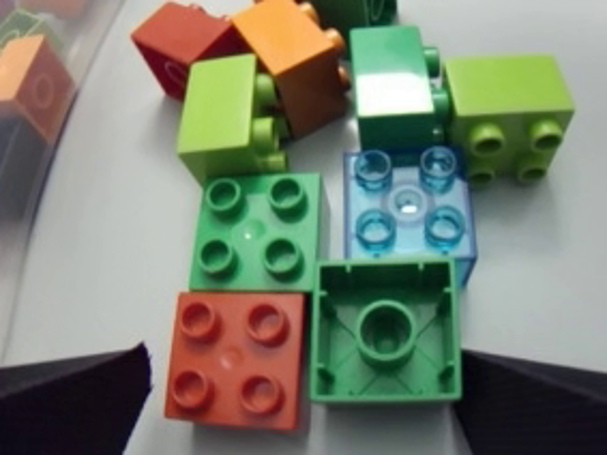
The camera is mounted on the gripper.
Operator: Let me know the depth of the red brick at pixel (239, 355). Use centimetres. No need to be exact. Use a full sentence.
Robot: From where the picture was taken, the red brick at pixel (239, 355) is about 11 cm away.
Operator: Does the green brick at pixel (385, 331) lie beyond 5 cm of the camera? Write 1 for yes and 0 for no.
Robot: 1
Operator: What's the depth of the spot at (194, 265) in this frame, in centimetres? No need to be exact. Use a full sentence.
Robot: In camera coordinates, the spot at (194, 265) has a depth of 12 cm.
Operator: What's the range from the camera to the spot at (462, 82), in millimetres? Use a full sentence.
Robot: Measured from the camera, the spot at (462, 82) is 112 mm away.
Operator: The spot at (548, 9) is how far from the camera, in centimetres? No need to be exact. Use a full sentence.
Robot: The z-distance from the camera to the spot at (548, 9) is 16 cm.
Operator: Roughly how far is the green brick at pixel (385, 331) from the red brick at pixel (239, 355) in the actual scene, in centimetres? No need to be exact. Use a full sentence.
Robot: Between the green brick at pixel (385, 331) and the red brick at pixel (239, 355), the distance is 3 cm.
